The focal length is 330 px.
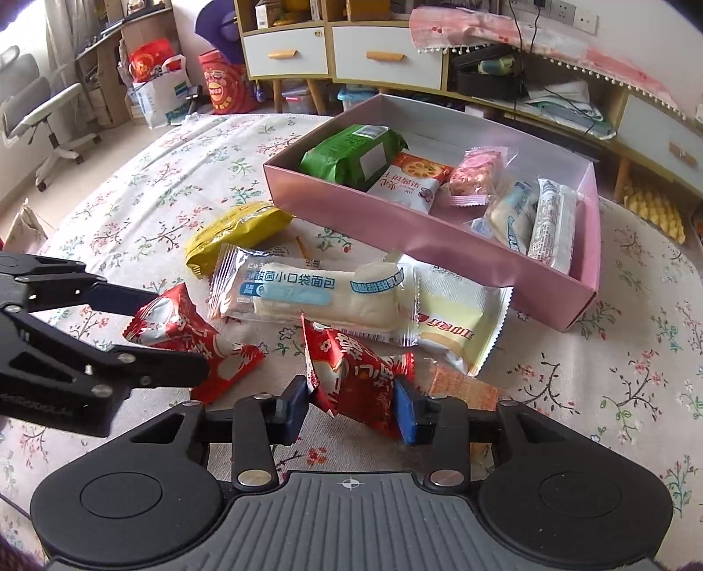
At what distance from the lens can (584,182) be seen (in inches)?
10.01

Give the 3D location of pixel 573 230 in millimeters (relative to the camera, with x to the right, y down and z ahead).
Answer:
(170, -56, 206)

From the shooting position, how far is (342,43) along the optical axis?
810 millimetres

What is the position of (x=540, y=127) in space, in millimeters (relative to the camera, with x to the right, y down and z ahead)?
(556, -519, 749)

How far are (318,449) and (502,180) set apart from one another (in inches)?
10.01

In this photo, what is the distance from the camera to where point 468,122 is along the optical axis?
11.75 inches

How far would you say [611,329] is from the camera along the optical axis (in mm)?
185

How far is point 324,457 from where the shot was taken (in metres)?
0.154

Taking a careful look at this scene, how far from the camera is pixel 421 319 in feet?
0.613

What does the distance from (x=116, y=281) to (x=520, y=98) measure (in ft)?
3.383

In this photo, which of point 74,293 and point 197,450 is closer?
point 197,450

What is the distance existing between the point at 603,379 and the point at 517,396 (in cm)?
7.0

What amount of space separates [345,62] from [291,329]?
41.24 inches

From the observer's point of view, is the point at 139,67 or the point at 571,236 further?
the point at 139,67

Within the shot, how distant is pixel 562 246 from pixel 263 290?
7.95 inches

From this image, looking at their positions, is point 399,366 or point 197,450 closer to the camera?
point 197,450

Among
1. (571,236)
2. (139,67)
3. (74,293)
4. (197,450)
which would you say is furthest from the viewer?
(139,67)

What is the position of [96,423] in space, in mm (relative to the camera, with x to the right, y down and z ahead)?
(-91, 43, 84)

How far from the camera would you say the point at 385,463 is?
0.151m

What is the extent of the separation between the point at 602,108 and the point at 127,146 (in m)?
2.152

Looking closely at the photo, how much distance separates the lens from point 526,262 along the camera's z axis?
0.171 metres

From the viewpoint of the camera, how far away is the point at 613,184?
2.664 feet

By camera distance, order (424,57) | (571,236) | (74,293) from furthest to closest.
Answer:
(424,57), (571,236), (74,293)
